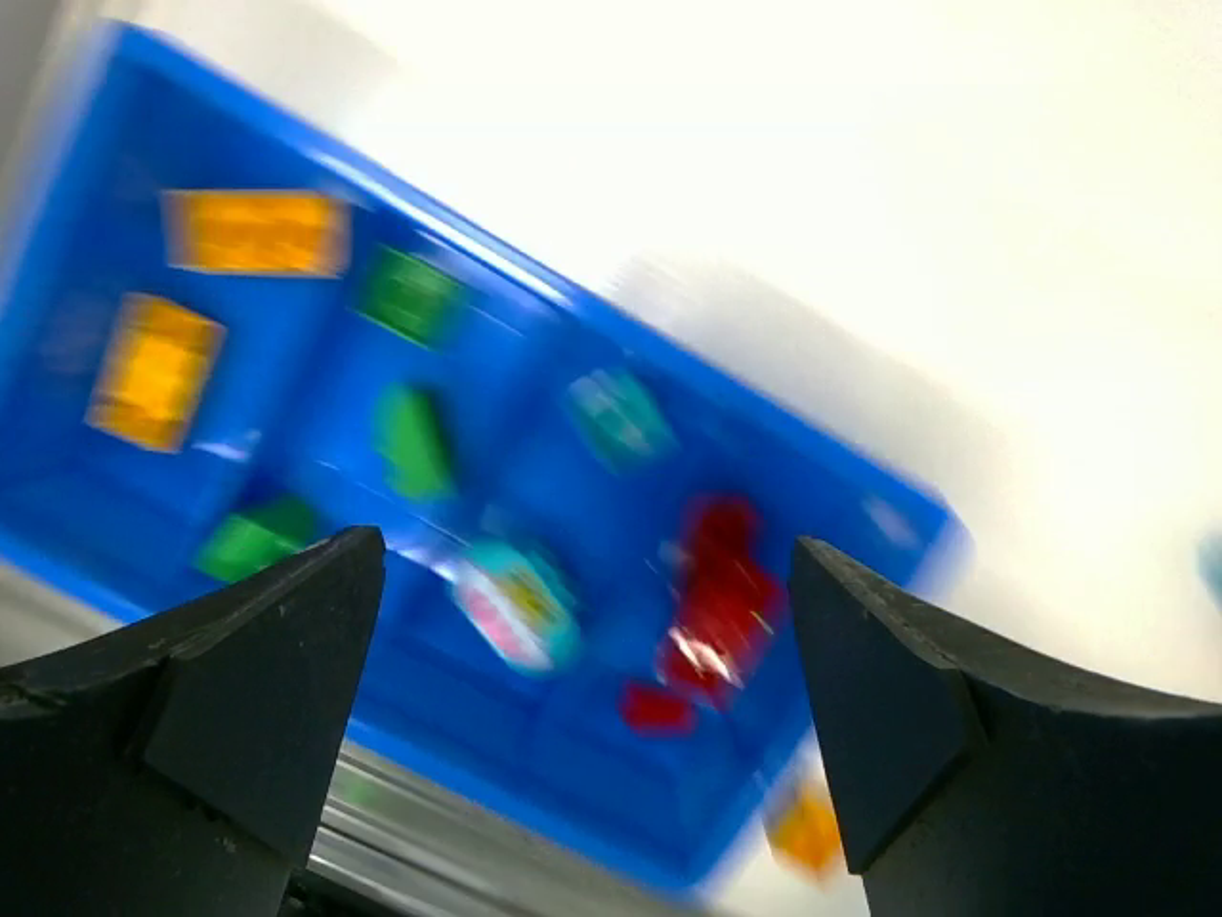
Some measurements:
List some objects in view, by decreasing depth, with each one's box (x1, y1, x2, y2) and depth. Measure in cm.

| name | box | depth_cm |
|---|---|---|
| red object | [621, 682, 697, 736] | 36.4 |
| teal oval object | [451, 539, 580, 674] | 33.3 |
| orange block | [86, 294, 223, 453] | 32.3 |
| red object | [659, 499, 783, 707] | 32.1 |
| green block | [361, 246, 460, 346] | 32.1 |
| blue plastic tray | [0, 27, 951, 892] | 32.1 |
| green block | [376, 388, 453, 501] | 31.9 |
| green block | [197, 497, 317, 583] | 31.5 |
| orange block | [162, 189, 349, 277] | 31.0 |

